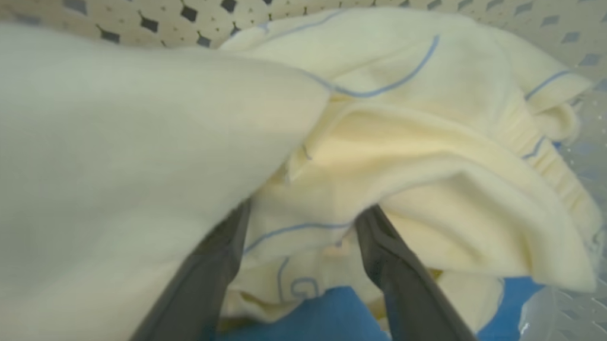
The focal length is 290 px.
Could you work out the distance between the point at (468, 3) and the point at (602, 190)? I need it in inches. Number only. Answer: 4
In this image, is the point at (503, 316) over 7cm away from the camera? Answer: Yes.
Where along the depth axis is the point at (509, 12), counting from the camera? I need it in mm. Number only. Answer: 91
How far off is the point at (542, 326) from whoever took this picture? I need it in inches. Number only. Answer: 6
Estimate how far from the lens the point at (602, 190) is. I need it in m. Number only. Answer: 0.11
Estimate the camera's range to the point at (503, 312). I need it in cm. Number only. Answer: 14
